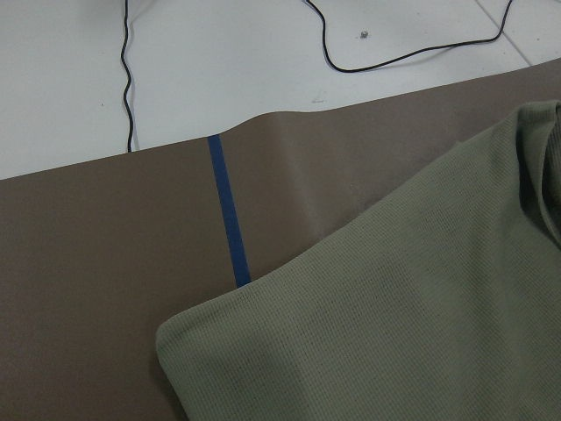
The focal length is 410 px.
Prompt: Depth of pixel [91, 32] from the viewer (mm)? Number only.
Response: 578

Prompt: Give the depth of pixel [2, 124] relative to the camera. Use mm. Number only.
Response: 497

Prompt: How much distance lies between pixel [167, 77] and pixel [506, 53], point to point (mm)? Number only.
Response: 446

